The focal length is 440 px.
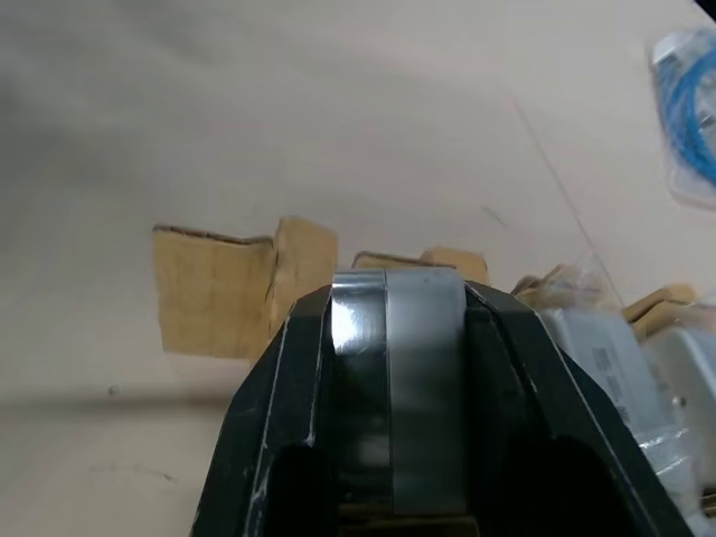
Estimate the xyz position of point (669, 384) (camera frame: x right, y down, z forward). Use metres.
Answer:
(0.073, 0.027, 0.101)

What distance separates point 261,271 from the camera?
0.100 meters

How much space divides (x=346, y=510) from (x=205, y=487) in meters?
0.024

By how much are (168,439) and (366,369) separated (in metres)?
0.065

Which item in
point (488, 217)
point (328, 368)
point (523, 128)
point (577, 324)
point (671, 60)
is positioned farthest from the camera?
point (671, 60)

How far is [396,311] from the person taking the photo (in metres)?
0.074

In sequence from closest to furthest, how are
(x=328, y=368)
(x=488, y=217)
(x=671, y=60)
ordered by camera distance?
(x=328, y=368)
(x=488, y=217)
(x=671, y=60)

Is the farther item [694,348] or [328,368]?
[694,348]

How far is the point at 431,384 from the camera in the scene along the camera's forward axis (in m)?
0.070

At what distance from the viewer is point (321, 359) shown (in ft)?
0.212

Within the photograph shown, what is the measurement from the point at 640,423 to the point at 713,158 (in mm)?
260

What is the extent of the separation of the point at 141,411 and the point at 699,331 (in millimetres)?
141

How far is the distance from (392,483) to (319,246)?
50 mm

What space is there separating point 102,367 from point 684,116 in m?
0.357

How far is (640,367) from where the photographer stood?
0.306ft

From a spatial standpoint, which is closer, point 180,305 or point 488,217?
point 180,305

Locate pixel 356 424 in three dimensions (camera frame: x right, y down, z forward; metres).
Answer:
(0.001, 0.024, 0.069)

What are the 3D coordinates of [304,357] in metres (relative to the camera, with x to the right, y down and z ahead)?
(-0.007, 0.013, 0.065)

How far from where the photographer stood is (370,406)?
0.069 metres

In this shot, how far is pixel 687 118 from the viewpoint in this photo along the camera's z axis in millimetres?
287

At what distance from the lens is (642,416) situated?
8.7 cm

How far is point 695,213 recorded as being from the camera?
232mm

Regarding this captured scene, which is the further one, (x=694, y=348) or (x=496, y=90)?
(x=496, y=90)
